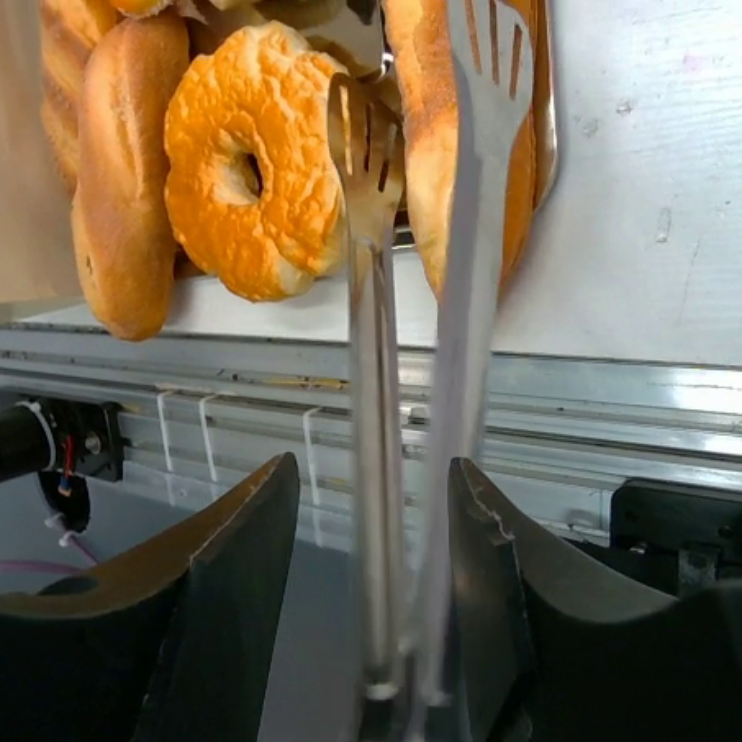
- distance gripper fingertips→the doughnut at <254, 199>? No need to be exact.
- 25 cm
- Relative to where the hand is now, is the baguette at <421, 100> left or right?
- Right
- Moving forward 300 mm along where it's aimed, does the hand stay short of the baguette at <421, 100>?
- No
